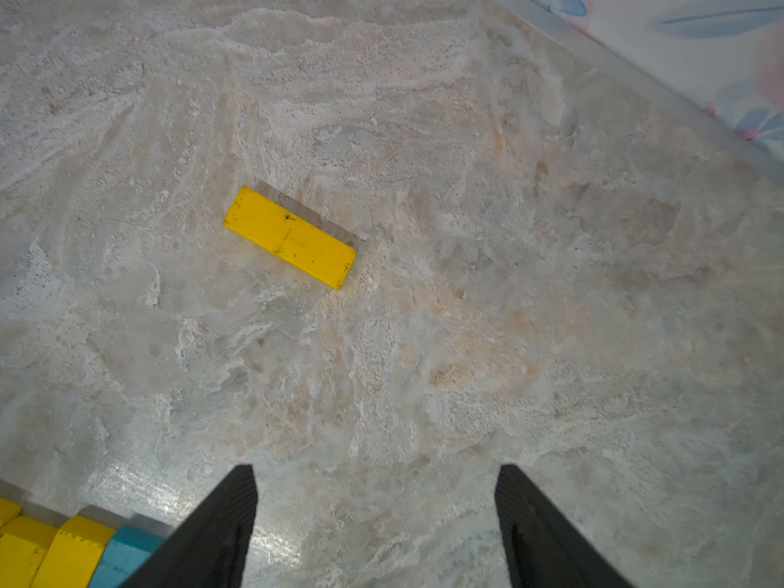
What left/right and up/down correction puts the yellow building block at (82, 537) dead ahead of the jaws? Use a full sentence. Pointing the fingers straight at the yellow building block at (82, 537) calls for a shift of 19 cm left and 13 cm down.
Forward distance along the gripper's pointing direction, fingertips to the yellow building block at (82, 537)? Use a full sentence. Measured along the approach axis, the fingertips are short of the yellow building block at (82, 537) by 6 cm.
